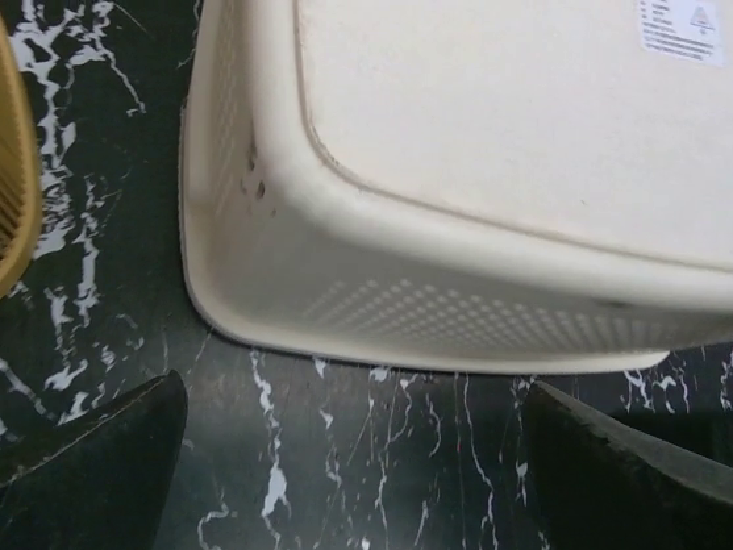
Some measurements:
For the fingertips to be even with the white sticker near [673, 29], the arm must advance 165 mm.
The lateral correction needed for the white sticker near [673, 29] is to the right.
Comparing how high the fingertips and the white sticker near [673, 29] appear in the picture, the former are lower.
